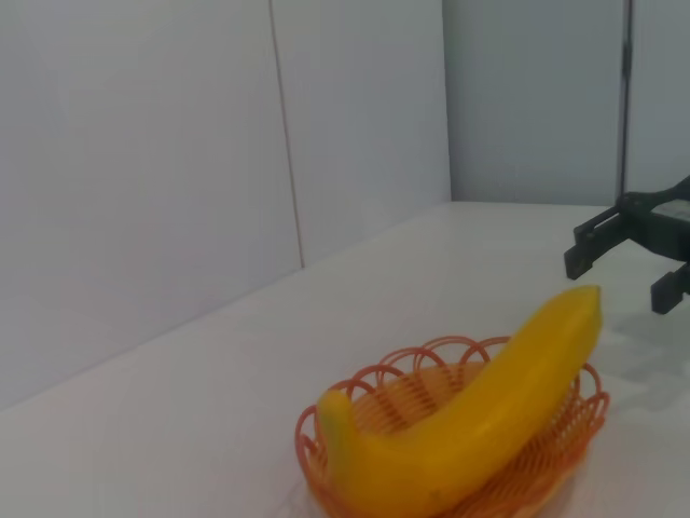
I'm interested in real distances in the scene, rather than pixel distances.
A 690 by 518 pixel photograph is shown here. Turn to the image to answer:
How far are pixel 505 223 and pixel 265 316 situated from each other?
0.369 metres

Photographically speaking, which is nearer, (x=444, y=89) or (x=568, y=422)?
(x=568, y=422)

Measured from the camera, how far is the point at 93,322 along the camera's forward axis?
1.735ft

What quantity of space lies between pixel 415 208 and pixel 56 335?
1.751 feet

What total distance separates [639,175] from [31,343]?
28.08 inches

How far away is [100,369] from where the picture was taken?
20.99 inches

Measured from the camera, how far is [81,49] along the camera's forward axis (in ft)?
1.622

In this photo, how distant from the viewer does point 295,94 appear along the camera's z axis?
689 millimetres

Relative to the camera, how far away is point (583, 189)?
2.873 feet

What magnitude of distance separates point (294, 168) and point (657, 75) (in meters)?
0.448

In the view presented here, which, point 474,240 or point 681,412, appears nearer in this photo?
point 681,412

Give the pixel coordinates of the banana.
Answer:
[474, 422]

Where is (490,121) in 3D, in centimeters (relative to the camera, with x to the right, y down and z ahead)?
(21.3, -19.7, 92.3)

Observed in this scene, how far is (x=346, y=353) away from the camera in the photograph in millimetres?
511

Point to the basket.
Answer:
(361,394)

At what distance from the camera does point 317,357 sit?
509mm

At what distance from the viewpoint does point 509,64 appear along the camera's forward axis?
884 millimetres

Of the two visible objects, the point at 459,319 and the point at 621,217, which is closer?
the point at 621,217

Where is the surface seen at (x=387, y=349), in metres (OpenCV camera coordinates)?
(0.039, 0.068, 0.510)
